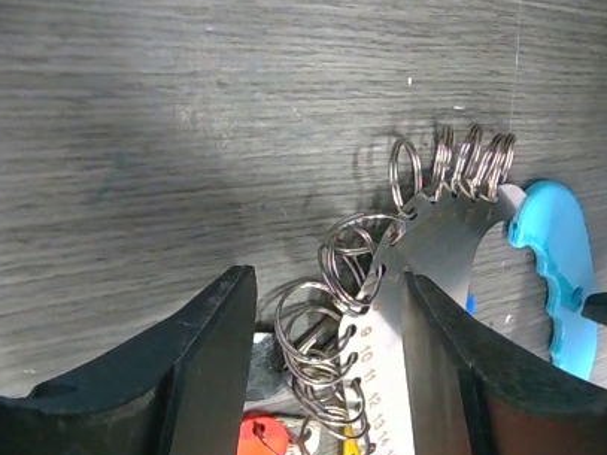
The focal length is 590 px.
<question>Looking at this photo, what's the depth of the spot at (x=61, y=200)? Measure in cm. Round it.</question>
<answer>13 cm</answer>
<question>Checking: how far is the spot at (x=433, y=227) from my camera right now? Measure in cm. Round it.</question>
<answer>18 cm</answer>
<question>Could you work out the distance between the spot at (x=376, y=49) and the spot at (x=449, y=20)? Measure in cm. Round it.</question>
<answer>3 cm</answer>
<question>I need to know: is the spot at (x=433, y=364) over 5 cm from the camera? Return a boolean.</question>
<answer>True</answer>
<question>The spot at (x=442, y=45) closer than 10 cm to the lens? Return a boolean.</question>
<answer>False</answer>
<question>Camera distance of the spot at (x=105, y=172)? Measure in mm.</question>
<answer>133 mm</answer>
